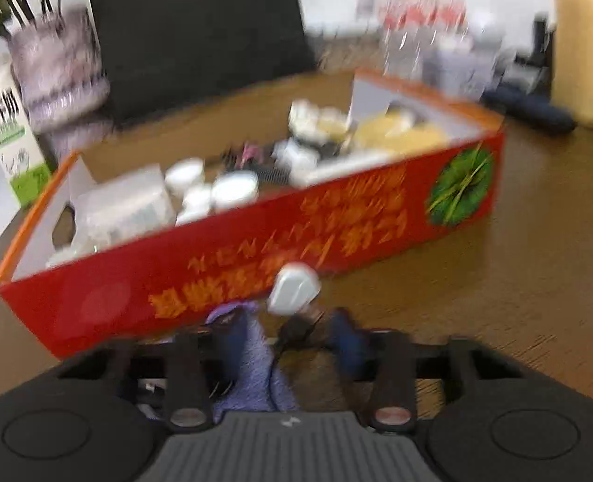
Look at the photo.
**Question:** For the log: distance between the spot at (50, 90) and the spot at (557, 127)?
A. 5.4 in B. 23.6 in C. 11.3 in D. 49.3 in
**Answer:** B. 23.6 in

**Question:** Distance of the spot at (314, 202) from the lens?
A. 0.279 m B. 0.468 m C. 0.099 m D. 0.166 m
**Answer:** D. 0.166 m

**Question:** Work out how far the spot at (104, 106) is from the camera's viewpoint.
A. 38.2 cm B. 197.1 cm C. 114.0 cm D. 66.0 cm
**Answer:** A. 38.2 cm

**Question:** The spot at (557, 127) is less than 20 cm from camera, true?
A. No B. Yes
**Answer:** A. No

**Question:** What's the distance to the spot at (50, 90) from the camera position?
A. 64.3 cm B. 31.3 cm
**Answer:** B. 31.3 cm

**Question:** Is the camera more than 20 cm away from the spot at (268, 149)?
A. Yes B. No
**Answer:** A. Yes

